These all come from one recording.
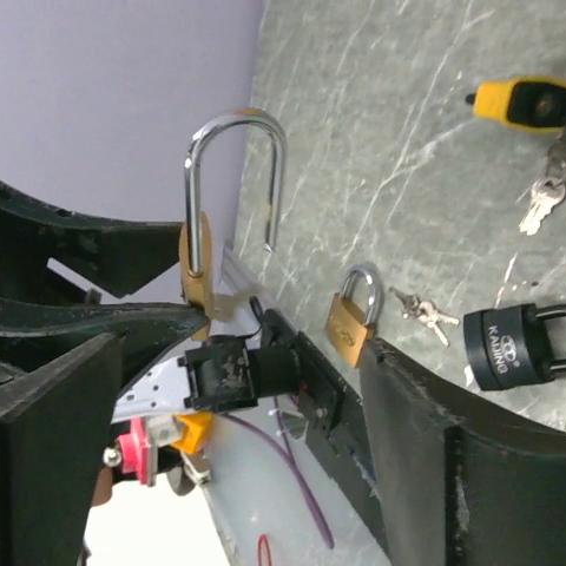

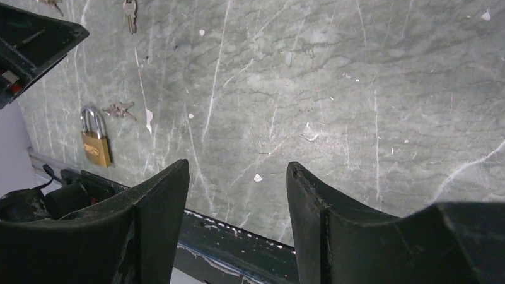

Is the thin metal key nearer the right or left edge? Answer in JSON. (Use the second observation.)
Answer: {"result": "left"}
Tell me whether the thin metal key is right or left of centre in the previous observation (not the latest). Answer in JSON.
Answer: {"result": "right"}
